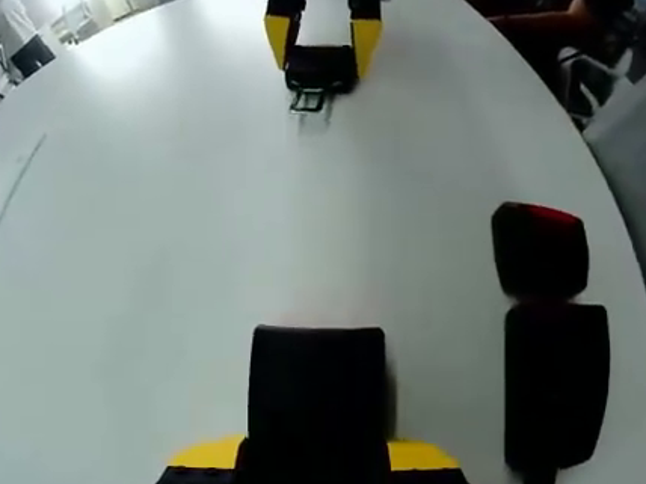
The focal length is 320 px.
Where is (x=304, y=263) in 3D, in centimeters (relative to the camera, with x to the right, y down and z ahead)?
(-1.0, 1.1, 17.1)

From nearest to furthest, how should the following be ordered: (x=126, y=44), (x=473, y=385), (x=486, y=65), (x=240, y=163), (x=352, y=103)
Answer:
(x=473, y=385)
(x=240, y=163)
(x=352, y=103)
(x=486, y=65)
(x=126, y=44)

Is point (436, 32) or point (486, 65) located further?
point (436, 32)

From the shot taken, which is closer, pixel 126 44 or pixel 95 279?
pixel 95 279

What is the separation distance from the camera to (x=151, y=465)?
0.120 metres

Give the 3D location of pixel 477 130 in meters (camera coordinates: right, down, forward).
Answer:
(0.119, -0.089, 0.218)

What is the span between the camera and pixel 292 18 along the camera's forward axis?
0.664 ft

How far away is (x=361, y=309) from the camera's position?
0.157 m

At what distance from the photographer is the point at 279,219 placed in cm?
18.5

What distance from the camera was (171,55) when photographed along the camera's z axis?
314 millimetres

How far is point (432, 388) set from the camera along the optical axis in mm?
136

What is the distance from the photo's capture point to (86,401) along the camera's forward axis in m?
0.135

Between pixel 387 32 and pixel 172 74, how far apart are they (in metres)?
0.236

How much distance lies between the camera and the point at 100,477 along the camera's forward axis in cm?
11.3

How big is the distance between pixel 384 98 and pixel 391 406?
21.8 centimetres

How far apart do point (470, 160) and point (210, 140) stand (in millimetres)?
187

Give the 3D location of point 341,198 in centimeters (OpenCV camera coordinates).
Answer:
(1.1, -2.6, 19.0)

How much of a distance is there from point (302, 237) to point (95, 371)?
150 mm

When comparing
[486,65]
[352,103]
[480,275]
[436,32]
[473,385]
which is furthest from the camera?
[436,32]

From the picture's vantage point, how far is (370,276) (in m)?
0.165

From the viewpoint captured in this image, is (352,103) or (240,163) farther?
(352,103)

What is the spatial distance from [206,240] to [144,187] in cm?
7.7

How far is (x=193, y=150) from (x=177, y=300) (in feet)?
0.386
